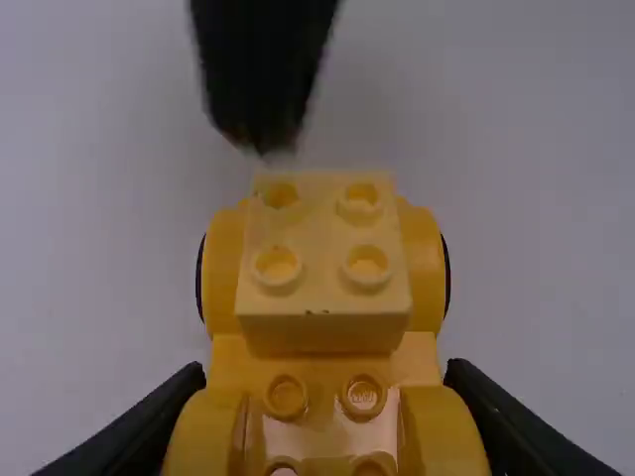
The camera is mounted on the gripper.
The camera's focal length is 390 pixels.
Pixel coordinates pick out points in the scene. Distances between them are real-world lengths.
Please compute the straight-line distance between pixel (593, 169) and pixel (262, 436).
Somewhere around 15.5 cm.
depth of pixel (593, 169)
15.1 cm or so.
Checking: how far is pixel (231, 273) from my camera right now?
Estimated at 8.6 cm.
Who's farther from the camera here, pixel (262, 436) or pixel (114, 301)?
Probably pixel (114, 301).
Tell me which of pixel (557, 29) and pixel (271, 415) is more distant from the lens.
Pixel (557, 29) is further away.
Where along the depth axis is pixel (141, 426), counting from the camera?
About 6.3 cm from the camera.
